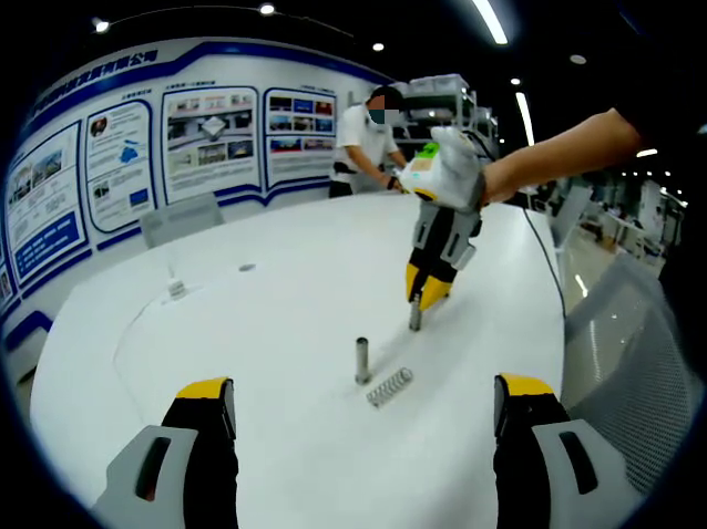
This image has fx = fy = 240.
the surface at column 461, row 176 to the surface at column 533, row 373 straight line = 24.3 centimeters
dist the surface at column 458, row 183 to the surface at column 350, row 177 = 146.5 centimeters
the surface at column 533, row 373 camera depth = 19.8 centimeters
